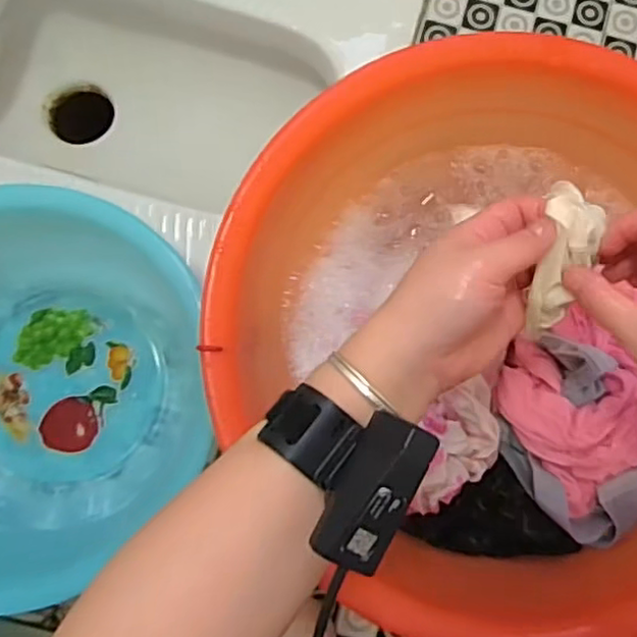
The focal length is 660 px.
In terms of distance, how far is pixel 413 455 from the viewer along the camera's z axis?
0.31m

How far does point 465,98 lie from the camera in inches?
22.29

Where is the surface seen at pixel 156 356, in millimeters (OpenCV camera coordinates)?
(-146, 31, 681)

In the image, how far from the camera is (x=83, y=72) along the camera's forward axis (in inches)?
34.33

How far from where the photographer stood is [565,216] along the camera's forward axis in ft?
1.15

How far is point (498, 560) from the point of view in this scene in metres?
0.57

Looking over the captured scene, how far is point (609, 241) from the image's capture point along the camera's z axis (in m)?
0.37

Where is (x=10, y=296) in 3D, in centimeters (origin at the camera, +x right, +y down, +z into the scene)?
(-28.1, -2.8, 69.2)

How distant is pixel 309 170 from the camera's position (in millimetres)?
553

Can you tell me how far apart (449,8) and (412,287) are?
456 mm

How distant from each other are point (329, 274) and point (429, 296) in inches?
11.62

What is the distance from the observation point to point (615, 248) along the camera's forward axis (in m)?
0.37

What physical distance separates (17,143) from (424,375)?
710mm

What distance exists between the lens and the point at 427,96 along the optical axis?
557 mm

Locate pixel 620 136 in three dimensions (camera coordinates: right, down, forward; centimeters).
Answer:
(28.1, -17.0, 56.1)

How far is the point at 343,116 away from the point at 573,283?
0.26 metres
